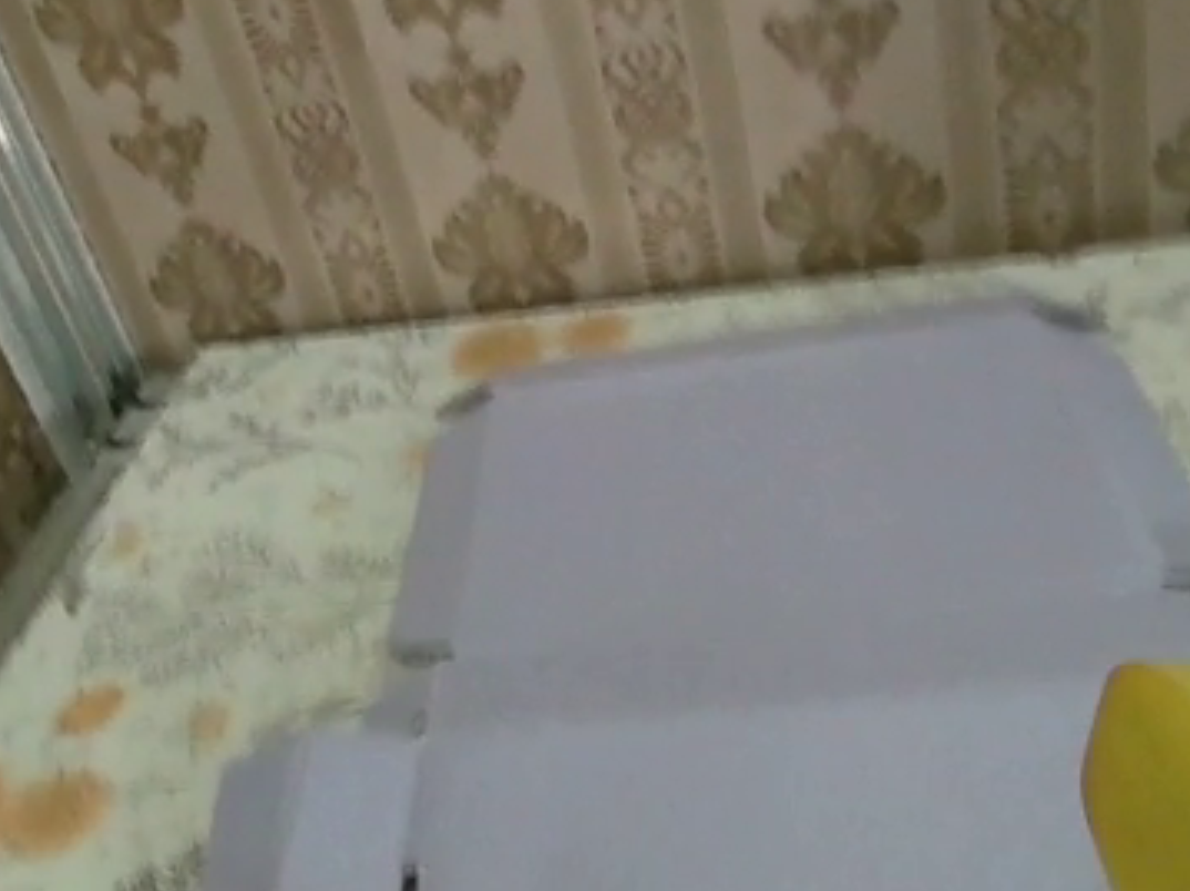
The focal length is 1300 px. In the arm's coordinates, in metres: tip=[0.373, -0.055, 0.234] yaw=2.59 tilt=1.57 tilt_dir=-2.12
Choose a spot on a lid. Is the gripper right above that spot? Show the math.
Lid: pixel (958, 457)
Spot straight below the gripper: below the picture
Error right in the picture ≈ 0.123 m
Error up in the picture ≈ 0.268 m
Picture right, in the arm's axes = (cos(yaw), sin(yaw)) = (cos(2.59), sin(2.59)) = (-0.852, 0.524)
Picture up, in the arm's axes = (-sin(yaw), cos(yaw)) = (-0.524, -0.852)
Move = error right · picture right + error up · picture up = 0.123 · (-0.852, 0.524) + 0.268 · (-0.524, -0.852) = (-0.245, -0.164) m
New position = tip + move = (0.373, -0.055) + (-0.245, -0.164) = (0.128, -0.219) m
Length of the move = √((-0.245)² + (-0.164)²) = 0.295 m
Lined up (within 0.02 m)? 0.295 ≥ 0.02, so no
